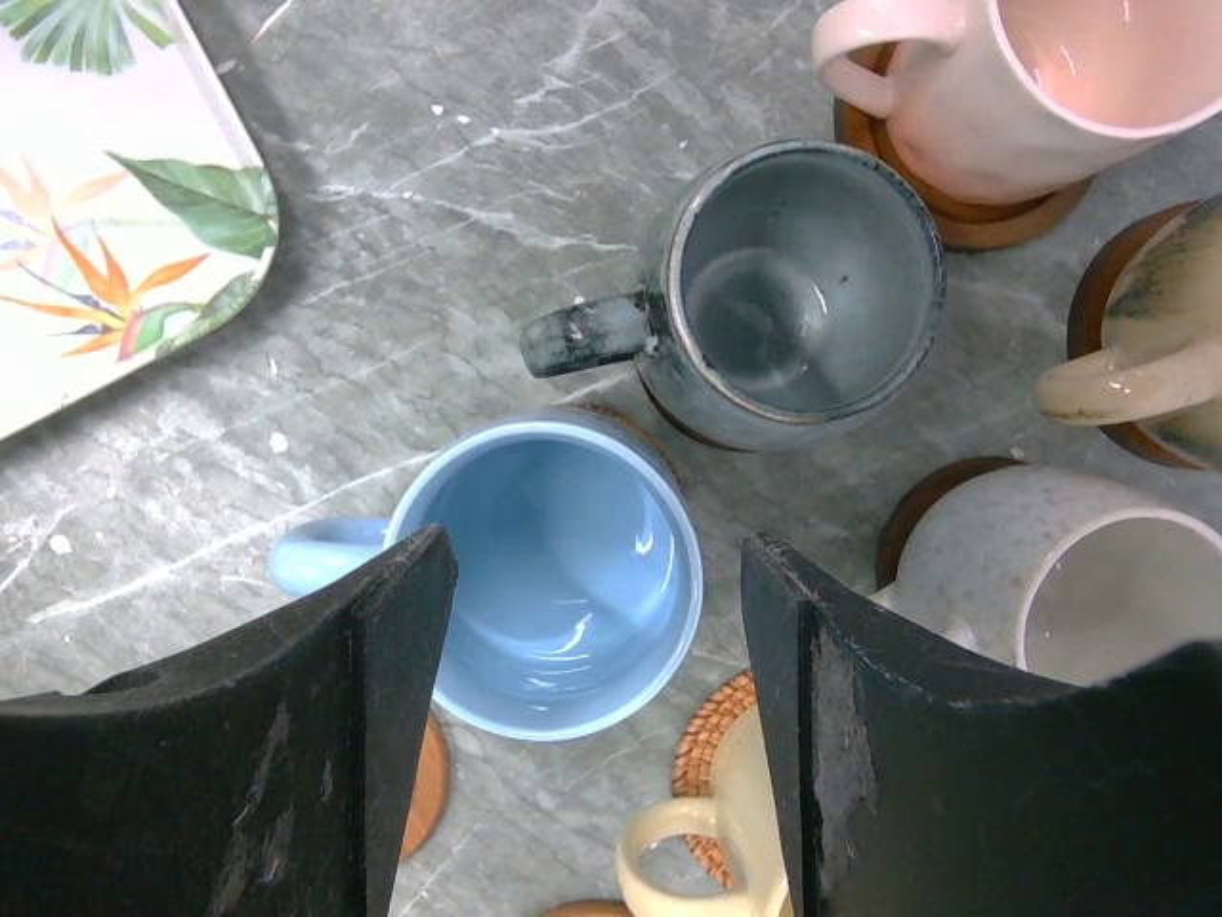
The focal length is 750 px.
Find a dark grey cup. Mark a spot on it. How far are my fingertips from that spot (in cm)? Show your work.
Where the fingertips would meet: at (609, 538), depth ≈ 14.9 cm
Dark grey cup: at (783, 314), depth ≈ 29.1 cm
Forward = object depth − fingertip depth = 29.1 − 14.9 = 14.2 cm
Right of the fingertips ≈ 6.5 cm
Down from the fingertips ≈ -7.1 cm
Straight-line distance = √(forward² + right² + down²) = √(14.2² + 6.5² + (-7.1)²) = 17.2 cm
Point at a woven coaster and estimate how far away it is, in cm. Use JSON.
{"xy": [732, 698], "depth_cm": 30.3}
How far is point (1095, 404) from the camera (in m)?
0.233
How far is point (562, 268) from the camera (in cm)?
29.8
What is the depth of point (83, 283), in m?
0.285
